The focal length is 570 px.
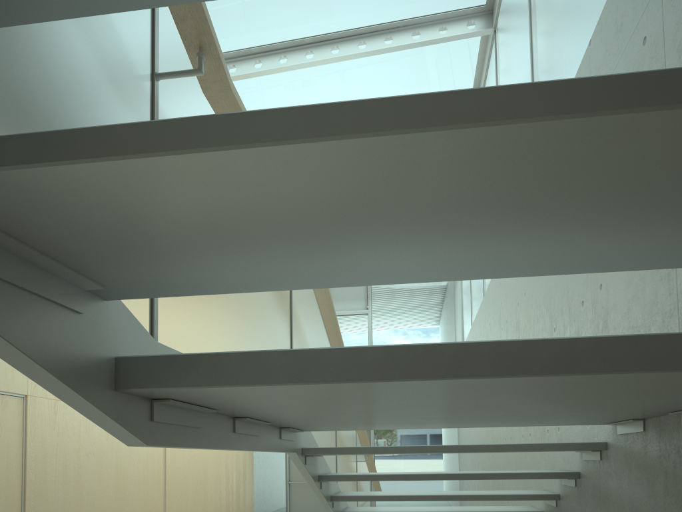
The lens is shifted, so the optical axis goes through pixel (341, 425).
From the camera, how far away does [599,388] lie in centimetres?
122

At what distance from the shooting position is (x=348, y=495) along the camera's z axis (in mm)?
3962

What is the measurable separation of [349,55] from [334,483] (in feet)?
16.6

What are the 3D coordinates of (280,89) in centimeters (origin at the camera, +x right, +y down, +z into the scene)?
(-77, -426, 716)

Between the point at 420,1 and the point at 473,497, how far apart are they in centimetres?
538

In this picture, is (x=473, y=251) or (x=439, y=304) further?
(x=439, y=304)

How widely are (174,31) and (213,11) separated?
17.8 ft

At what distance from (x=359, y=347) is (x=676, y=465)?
1.53 metres

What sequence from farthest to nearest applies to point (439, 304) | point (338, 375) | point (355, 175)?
point (439, 304) → point (338, 375) → point (355, 175)

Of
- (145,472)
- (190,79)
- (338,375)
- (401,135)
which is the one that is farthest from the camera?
(145,472)

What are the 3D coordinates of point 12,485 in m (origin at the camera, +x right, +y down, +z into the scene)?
(-3.12, 0.56, 5.37)

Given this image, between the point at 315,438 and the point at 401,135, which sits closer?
the point at 401,135

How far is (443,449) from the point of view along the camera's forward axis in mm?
2851

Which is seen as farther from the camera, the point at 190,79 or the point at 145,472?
the point at 145,472

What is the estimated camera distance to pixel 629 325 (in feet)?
7.99

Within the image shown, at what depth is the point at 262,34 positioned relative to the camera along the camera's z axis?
6.19 metres

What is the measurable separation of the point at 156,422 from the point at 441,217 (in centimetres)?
84

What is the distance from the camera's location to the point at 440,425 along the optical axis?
2.48 metres

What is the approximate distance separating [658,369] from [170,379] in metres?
0.90

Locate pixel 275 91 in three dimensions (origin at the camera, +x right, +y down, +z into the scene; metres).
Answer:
(-0.84, -4.25, 7.21)

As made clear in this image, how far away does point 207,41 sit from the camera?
136 centimetres

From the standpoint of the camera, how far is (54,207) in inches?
27.5

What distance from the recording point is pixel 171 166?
1.99 ft
